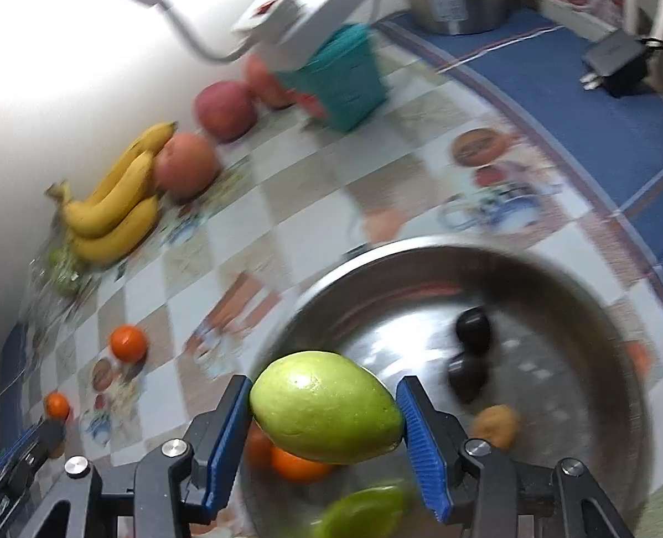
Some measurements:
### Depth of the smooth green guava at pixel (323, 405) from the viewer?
roughly 3.8 inches

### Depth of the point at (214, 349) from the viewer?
roughly 10.2 inches

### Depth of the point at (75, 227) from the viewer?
roughly 13.7 inches

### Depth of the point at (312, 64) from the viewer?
roughly 9.3 inches

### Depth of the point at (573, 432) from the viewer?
roughly 5.5 inches

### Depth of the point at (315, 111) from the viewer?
roughly 11.8 inches

